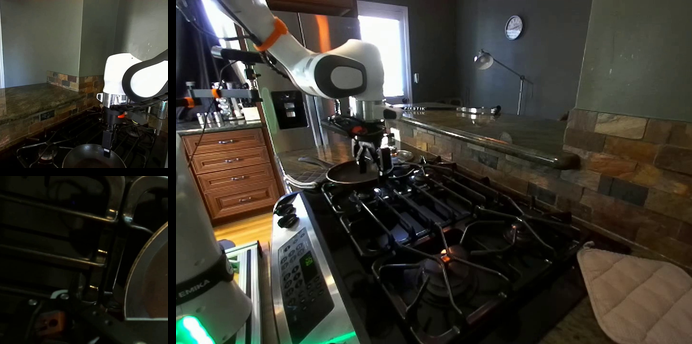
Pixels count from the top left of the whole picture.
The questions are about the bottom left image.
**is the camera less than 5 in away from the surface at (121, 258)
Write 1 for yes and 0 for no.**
0

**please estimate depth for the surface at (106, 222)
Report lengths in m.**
I'd say 0.192 m.

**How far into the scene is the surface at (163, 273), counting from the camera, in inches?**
About 7.7 in from the camera.

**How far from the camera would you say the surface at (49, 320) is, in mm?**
Approximately 115 mm.

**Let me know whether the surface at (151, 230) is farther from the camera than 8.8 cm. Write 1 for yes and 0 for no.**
1

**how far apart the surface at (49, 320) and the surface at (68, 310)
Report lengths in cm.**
Approximately 2.0 cm.

